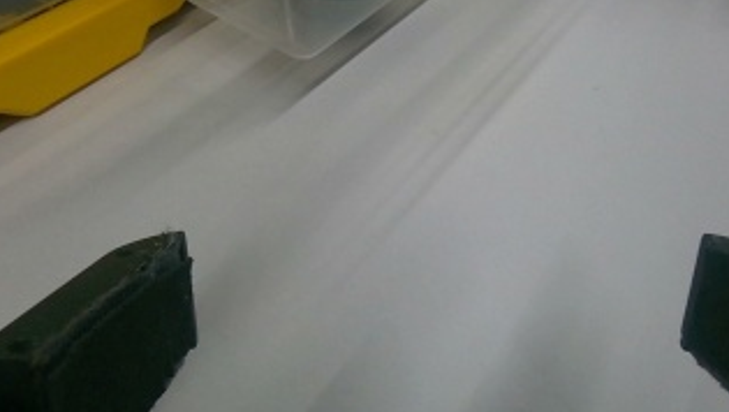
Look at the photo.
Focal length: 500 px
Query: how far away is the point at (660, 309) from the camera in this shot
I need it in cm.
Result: about 14 cm
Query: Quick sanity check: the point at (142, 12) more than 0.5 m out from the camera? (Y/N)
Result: N
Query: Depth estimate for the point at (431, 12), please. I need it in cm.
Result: about 24 cm
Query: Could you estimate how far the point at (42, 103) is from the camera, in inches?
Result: about 8 in
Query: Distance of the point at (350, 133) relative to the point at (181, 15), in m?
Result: about 0.11 m
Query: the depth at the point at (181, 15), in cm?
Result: about 24 cm
